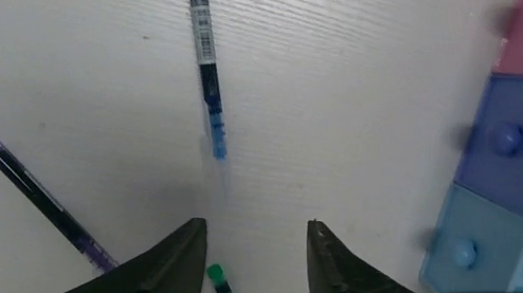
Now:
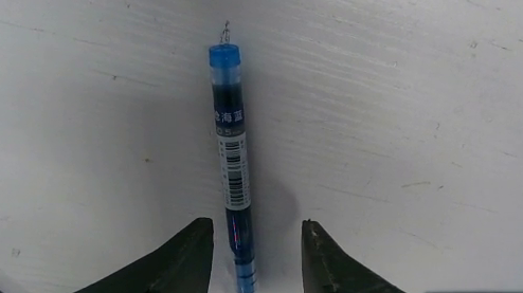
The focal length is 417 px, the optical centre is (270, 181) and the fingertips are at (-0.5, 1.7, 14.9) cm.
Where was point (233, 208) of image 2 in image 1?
[206, 62]
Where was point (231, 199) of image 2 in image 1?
[203, 54]
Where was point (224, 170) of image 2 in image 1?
[198, 32]
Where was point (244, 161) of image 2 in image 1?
[210, 26]
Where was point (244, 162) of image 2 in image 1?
[210, 26]
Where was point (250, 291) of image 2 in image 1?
[221, 139]
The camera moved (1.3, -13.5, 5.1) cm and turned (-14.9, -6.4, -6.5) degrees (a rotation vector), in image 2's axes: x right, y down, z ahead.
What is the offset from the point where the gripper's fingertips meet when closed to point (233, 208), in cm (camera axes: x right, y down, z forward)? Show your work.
Same point in image 1: (206, 62)
Lens distortion: small
With the camera's turn undone = (206, 62) rotated by (14.9, 6.4, 6.5) degrees = (270, -71)
Disparity in y = -71 - 208 = -279 px
Pixels from centre = -71 - 181 = -252 px
Depth = (focal length · move down - pixels from centre · move ahead) / disparity = (417 · (-13.5) - (-252) · 5.1) / (-279) = (-5629.5 - (-1285.2)) / (-279) = -4344.3 / (-279) = 15.6 cm
Right of the camera = (x - centre x) · depth / focal length = (233 - 270) · 15.6 / 417 = -1.4 cm
Down from the camera = (y - centre y) · depth / focal length = (208 - 181) · 15.6 / 417 = 1.0 cm
From the fingertips = (right, down, depth) - fingertips = (-1.4, 1.0, 15.6) - (-0.5, 1.7, 14.9) = (-0.9, -0.7, 0.7) cm
Between the fingers? maybe
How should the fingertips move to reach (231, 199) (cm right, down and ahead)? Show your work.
Same point in image 1: (203, 54)
Lens distortion: small
With the camera's turn undone = (203, 54) rotated by (14.9, 6.4, 6.5) degrees = (268, -81)
Disparity in y = -81 - 199 = -280 px
Pixels from centre = -81 - 181 = -262 px
Depth = (focal length · move down - pixels from centre · move ahead) / disparity = (417 · (-13.5) - (-262) · 5.1) / (-280) = (-5629.5 - (-1336.2)) / (-280) = -4293.3 / (-280) = 15.3 cm
Right of the camera = (x - centre x) · depth / focal length = (231 - 270) · 15.3 / 417 = -1.4 cm
Down from the camera = (y - centre y) · depth / focal length = (199 - 181) · 15.3 / 417 = 0.7 cm
From the fingertips = (right, down, depth) - fingertips = (-1.4, 0.7, 15.3) - (-0.5, 1.7, 14.9) = (-0.9, -1.0, 0.4) cm
Between the fingers? maybe
